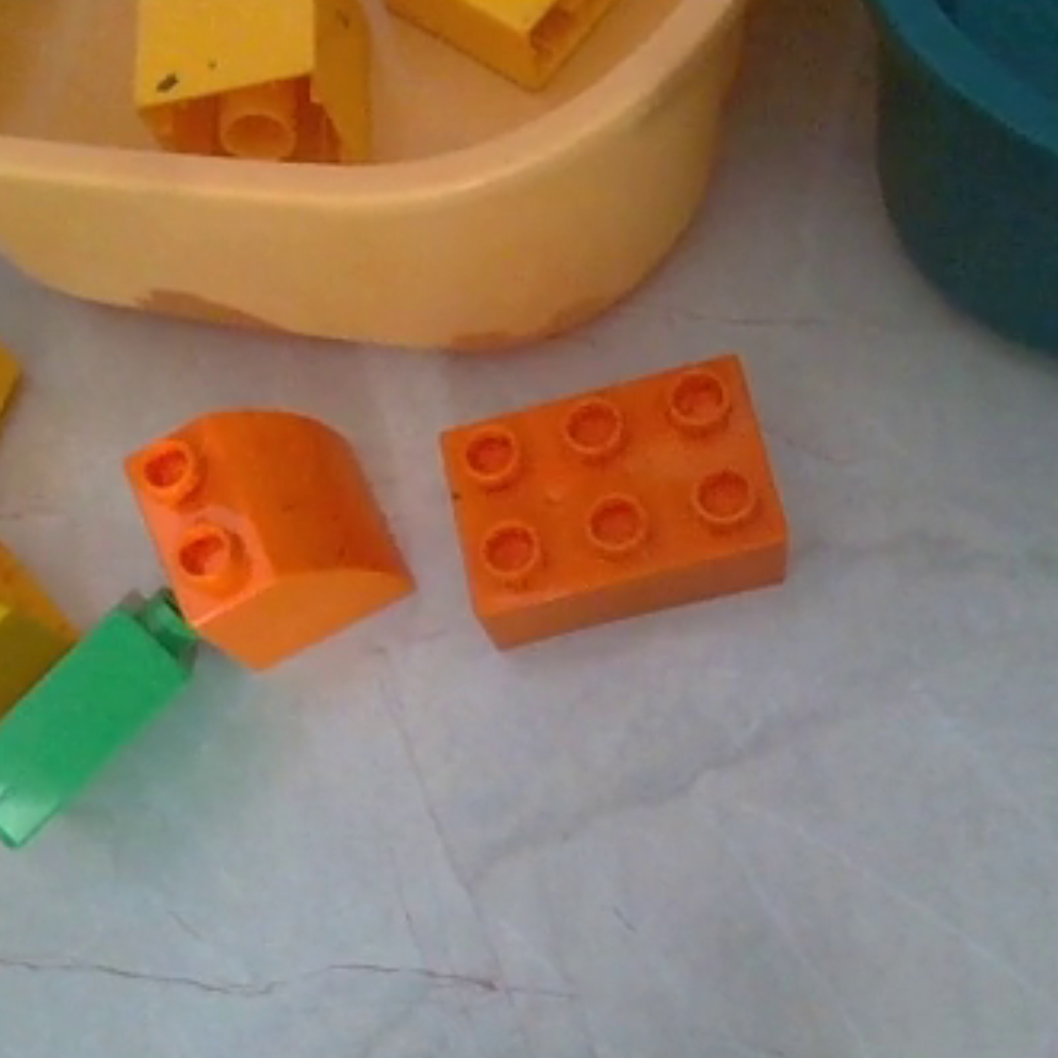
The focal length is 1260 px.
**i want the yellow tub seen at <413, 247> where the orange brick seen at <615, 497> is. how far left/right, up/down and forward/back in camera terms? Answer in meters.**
right 0.029, down 0.033 and forward 0.011

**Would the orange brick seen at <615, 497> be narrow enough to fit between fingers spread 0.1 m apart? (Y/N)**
Y.

